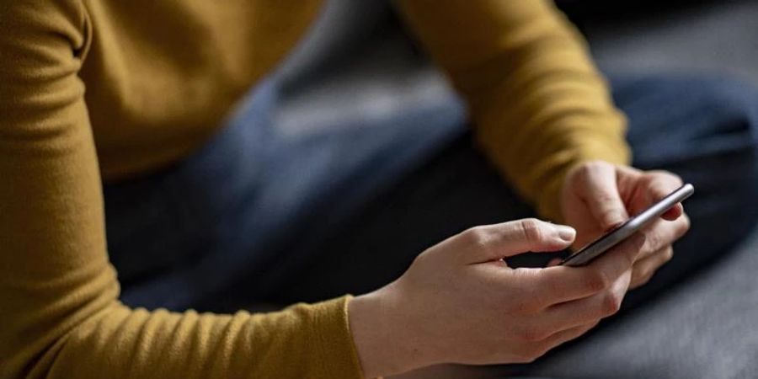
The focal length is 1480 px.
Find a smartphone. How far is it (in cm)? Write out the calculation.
Position in the image: (627, 227)
Edge pixels: (562, 264), (693, 187)
Span in the image = √((693 - 562)² + (264 - 187)²) = 152 px
Real span ≈ 11.5 cm
Distance = focal length · real span / span in the image = 1480 · 11.5 / 152 = 112.0 cm
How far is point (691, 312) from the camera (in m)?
1.389
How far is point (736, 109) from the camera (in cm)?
147.3
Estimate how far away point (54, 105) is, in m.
1.158
